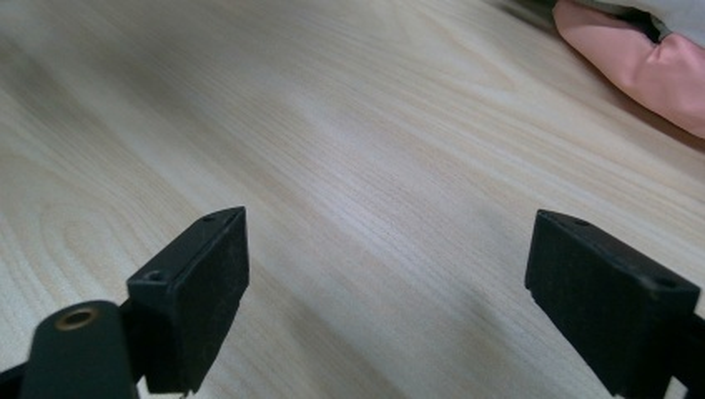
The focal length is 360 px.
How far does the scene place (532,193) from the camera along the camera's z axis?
0.451 ft

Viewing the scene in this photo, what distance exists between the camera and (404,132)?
153 millimetres

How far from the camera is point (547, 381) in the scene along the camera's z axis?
106 millimetres

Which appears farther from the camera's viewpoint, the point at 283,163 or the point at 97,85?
the point at 97,85

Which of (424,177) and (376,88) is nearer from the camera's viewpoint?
(424,177)

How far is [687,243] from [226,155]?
17.4cm

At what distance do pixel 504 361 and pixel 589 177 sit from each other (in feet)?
0.265

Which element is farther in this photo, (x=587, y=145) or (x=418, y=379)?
(x=587, y=145)

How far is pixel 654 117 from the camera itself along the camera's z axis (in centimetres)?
15.5

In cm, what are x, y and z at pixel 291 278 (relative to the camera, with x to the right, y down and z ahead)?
(-2.0, 2.7, 12.3)

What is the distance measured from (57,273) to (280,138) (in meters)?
0.093

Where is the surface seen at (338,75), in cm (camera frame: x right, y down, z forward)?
(-0.6, -5.8, 17.0)

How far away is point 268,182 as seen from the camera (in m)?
0.142

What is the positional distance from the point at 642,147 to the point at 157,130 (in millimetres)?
203

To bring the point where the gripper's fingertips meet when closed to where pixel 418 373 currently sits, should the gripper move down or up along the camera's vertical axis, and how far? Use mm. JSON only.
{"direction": "down", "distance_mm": 46}

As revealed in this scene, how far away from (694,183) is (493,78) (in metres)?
0.088

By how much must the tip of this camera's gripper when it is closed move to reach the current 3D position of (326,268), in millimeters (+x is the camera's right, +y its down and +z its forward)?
(-17, 17, 12)

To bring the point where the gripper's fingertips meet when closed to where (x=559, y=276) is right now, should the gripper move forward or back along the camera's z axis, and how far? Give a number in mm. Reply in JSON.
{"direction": "back", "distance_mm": 33}

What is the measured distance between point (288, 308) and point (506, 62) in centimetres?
14.9

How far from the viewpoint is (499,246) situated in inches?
5.00

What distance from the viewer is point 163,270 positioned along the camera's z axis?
0.063 m

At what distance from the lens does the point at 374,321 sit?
4.54 inches

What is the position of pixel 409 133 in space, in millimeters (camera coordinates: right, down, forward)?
(24, -27, 152)

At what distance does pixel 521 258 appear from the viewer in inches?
4.91

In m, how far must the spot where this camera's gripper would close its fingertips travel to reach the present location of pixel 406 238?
0.021

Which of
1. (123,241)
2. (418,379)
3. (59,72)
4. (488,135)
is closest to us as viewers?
(418,379)

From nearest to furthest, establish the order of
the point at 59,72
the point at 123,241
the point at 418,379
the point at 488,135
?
1. the point at 418,379
2. the point at 123,241
3. the point at 488,135
4. the point at 59,72
